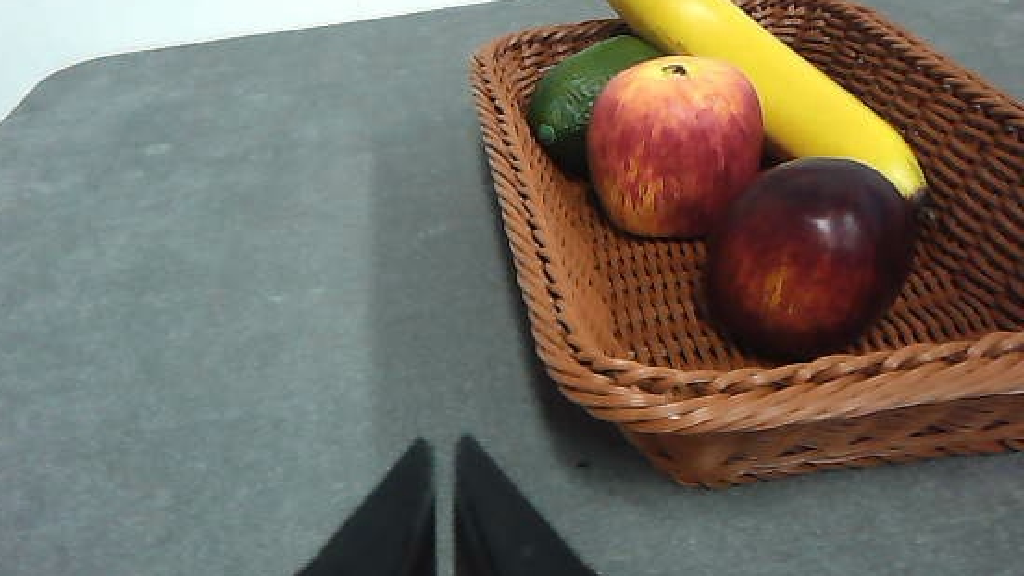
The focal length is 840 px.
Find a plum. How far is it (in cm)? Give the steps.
Pixel: (811, 256)
Edge pixels: (729, 335), (886, 178)
Size in pixels = √((886 − 729)² + (335 − 178)²) = 222 px
Real size ≈ 6.9 cm
Depth = focal length × real size ÷ size in pixels = 840 × 6.9 ÷ 222 = 26.1 cm
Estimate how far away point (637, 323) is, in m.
0.309
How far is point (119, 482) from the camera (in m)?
0.288
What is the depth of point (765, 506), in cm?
24.9
